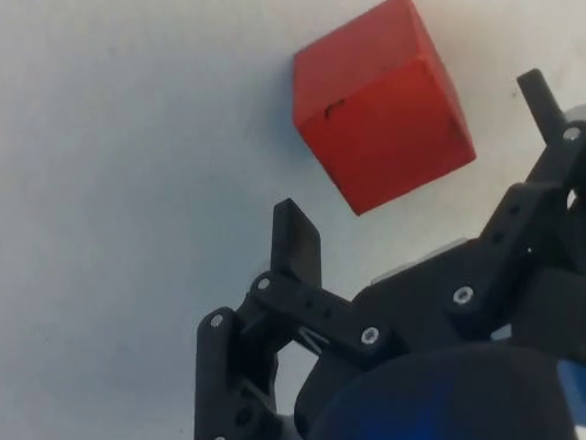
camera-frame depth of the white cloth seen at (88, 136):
31.0cm
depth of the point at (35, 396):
42.2cm
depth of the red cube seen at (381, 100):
23.9cm
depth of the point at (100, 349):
39.6cm
